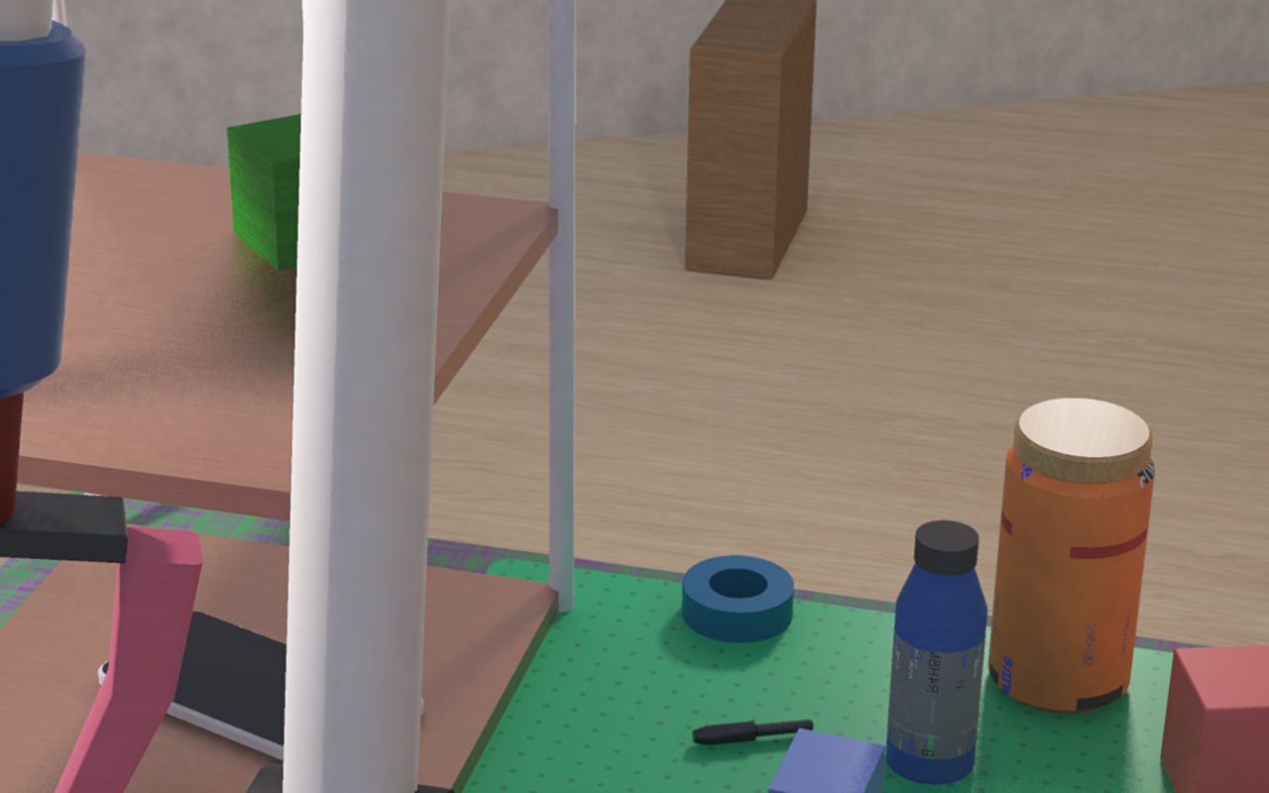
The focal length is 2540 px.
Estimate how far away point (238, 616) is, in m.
1.344
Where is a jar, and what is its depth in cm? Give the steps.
Position in the image: (1071, 555)
Opposite edges: (1051, 711), (1088, 399)
Apparent size = √((1088 - 1051)² + (711 - 399)²) = 314 px
Real size ≈ 15.9 cm
Depth = focal length × real size / apparent size = 2540 × 15.9 / 314 = 128.6 cm
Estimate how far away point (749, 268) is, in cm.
406.3
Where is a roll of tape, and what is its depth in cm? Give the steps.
Position in the image: (751, 604)
Opposite edges: (682, 599), (793, 599)
Apparent size = 793 - 682 = 111 px
Real size ≈ 5.9 cm
Depth = focal length × real size / apparent size = 2540 × 5.9 / 111 = 135.0 cm
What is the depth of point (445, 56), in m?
0.800
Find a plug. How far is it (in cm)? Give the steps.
Position in the image: (746, 731)
Opposite edges: (692, 736), (812, 725)
Apparent size = √((812 - 692)² + (736 - 725)²) = 121 px
Real size ≈ 6.1 cm
Depth = focal length × real size / apparent size = 2540 × 6.1 / 121 = 128.0 cm
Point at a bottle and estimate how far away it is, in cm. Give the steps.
Position in the image: (937, 658)
Opposite edges: (892, 649), (984, 656)
Apparent size = √((984 - 892)² + (656 - 649)²) = 92 px
Real size ≈ 4.4 cm
Depth = focal length × real size / apparent size = 2540 × 4.4 / 92 = 121.5 cm
